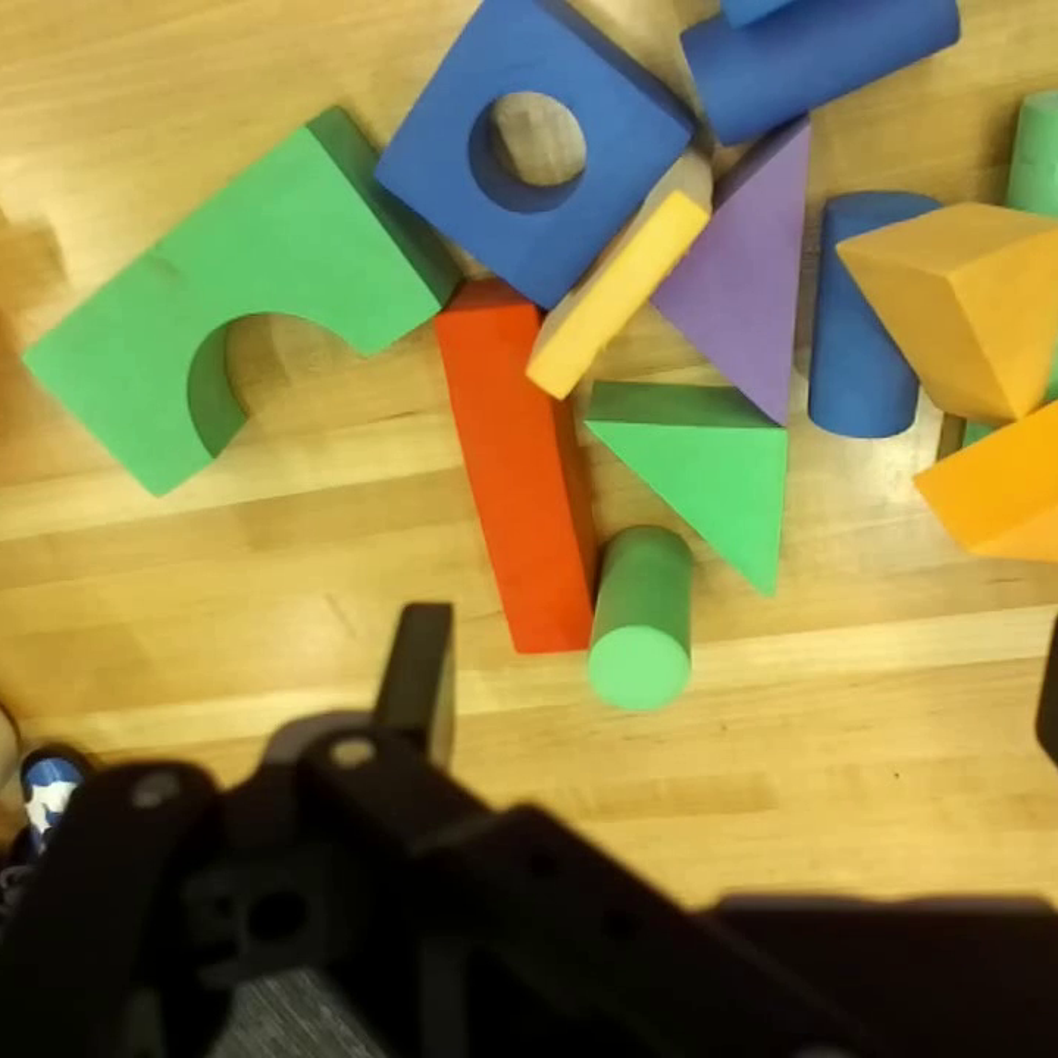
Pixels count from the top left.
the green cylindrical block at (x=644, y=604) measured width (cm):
3.5
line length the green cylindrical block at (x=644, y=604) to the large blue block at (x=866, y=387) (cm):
11.5
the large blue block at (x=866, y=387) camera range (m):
0.354
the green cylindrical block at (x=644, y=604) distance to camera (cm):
40.8
